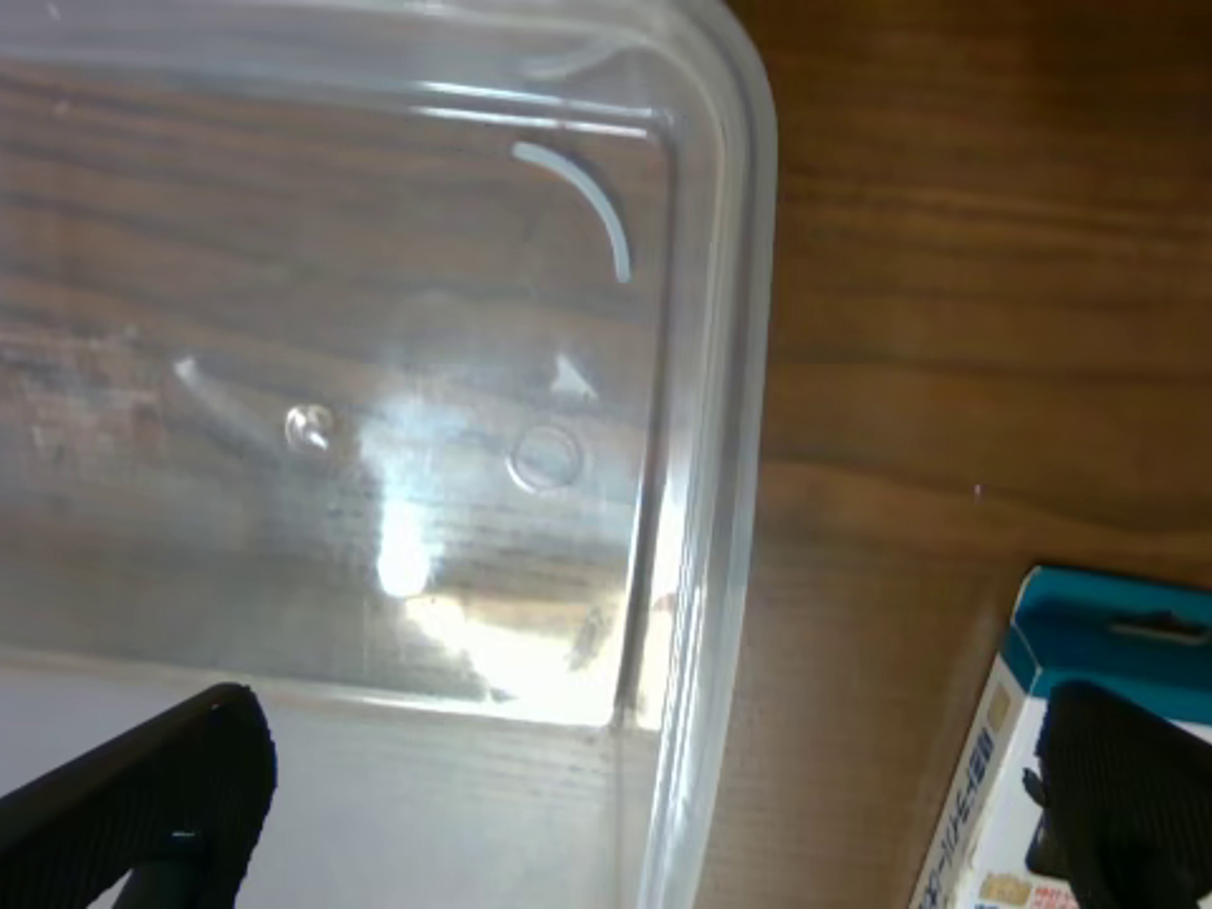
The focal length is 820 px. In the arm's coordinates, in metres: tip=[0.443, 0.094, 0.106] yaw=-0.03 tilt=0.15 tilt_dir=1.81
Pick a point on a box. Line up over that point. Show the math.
Box: at (1193, 652)
Going straight down, the gripper lands at: (660, 461)
Offset right in the image ≈ 0.134 m
Offset up in the image ≈ -0.046 m
Image right, in the arm's axes = (cos(yaw), sin(yaw)) = (cos(-0.03), sin(-0.03)) = (1.000, -0.030)
Image up, in the arm's axes = (-sin(yaw), cos(yaw)) = (0.030, 1.000)
Move = offset right * image right + offset up * image up = 0.134 * (1.000, -0.030) + (-0.046) * (0.030, 1.000) = (0.133, -0.050) m
Target = tip + move = (0.443, 0.094) + (0.133, -0.050) = (0.576, 0.044) m
Distance to move = sqrt(0.133^2 + (-0.050)^2) = 0.142 m
Lined up already (within 0.02 m)? 0.142 >= 0.02, so no
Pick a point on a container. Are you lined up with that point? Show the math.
Container: at (306, 263)
Going straight down, the gripper lands at: (660, 461)
Offset right in the image ≈ -0.085 m
Offset up in the image ≈ 0.047 m
Image right, in the arm's axes = (cos(yaw), sin(yaw)) = (cos(-0.03), sin(-0.03)) = (1.000, -0.030)
Image up, in the arm's axes = (-sin(yaw), cos(yaw)) = (0.030, 1.000)
Move = offset right * image right + offset up * image up = -0.085 * (1.000, -0.030) + 0.047 * (0.030, 1.000) = (-0.084, 0.050) m
Target = tip + move = (0.443, 0.094) + (-0.084, 0.050) = (0.359, 0.144) m
Distance to move = sqrt((-0.084)^2 + 0.050^2) = 0.098 m
Lined up (within 0.02 m)? 0.098 >= 0.02, so no
